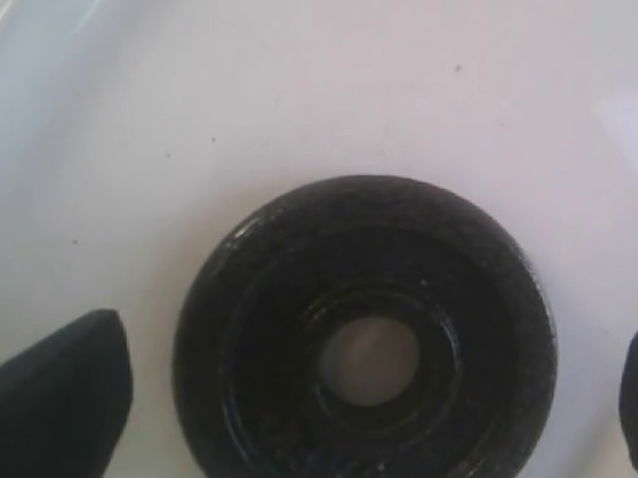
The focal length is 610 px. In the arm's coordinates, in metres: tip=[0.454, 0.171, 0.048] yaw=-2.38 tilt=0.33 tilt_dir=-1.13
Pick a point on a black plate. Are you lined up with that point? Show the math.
Black plate: at (364, 362)
Spot straight below the gripper: (373, 357)
Error right in the picture ~ -0.002 m
Error up in the picture ~ -0.001 m
Picture right, in the arm's axes = (cos(yaw), sin(yaw)) = (cos(-2.38), sin(-2.38)) = (-0.724, -0.690)
Picture up, in the arm's axes = (-sin(yaw), cos(yaw)) = (0.690, -0.724)
Move = error right * picture right + error up * picture up = -0.002 * (-0.724, -0.690) + (-0.001) * (0.690, -0.724) = (0.001, 0.002) m
Goal = tip + move = (0.454, 0.171) + (0.001, 0.002) = (0.455, 0.173) m
Length of the move = sqrt(0.001**2 + 0.002**2) = 0.002 m
Lined up (within 0.02 m)? 0.002 < 0.02, so yes
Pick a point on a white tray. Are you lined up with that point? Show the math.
White tray: at (592, 71)
Spot straight below the gripper: (373, 357)
Error right in the picture ~ 0.054 m
Error up in the picture ~ 0.071 m
Picture right, in the arm's axes = (cos(yaw), sin(yaw)) = (cos(-2.38), sin(-2.38)) = (-0.724, -0.690)
Picture up, in the arm's axes = (-sin(yaw), cos(yaw)) = (0.690, -0.724)
Move = error right * picture right + error up * picture up = 0.054 * (-0.724, -0.690) + 0.071 * (0.690, -0.724) = (0.010, -0.089) m
Goal = tip + move = (0.454, 0.171) + (0.010, -0.089) = (0.464, 0.082) m
Length of the move = sqrt(0.010**2 + (-0.089)**2) = 0.090 m
Lined up (within 0.02 m)? 0.090 >= 0.02, so no
